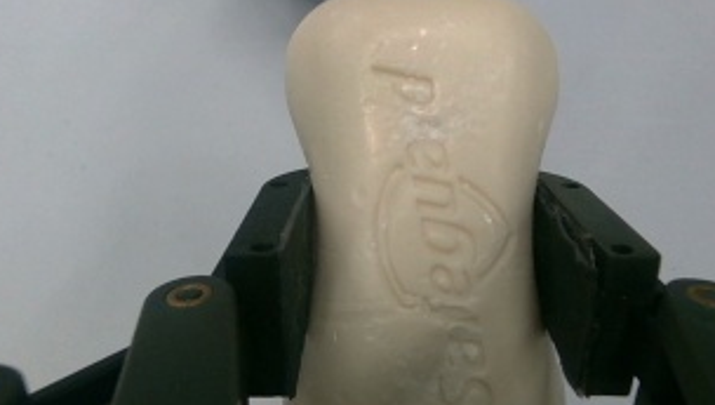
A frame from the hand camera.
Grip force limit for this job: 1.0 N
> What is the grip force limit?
1.0 N
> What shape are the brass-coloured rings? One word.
Round
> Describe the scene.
A cream-coloured bar of soap with embossed lettering is held between two dark gripper fingers. The background is a plain pale grey surface.
> Can you tell me which is farther away, the soap at column 429, row 234 or the spot at pixel column 102, row 352?
spot at pixel column 102, row 352
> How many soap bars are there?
Just one
